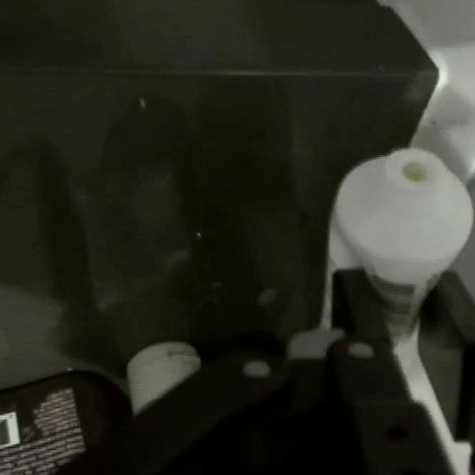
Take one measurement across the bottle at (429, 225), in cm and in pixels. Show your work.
Actual size ≈ 2.5 cm
Edge pixels: (360, 261), (471, 205)
Apparent size = √((471 − 360)² + (261 − 205)²) = 124 px
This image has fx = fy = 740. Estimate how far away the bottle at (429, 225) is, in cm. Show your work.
Depth = focal length × actual size ÷ apparent size = 740 × 2.5 ÷ 124 = 14.9 cm
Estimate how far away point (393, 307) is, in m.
0.16
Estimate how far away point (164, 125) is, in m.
0.20
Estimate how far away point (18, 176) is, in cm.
19.7
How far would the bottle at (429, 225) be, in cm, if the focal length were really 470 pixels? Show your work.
Depth = focal length × actual size ÷ apparent size = 470 × 2.5 ÷ 124 = 9.5 cm
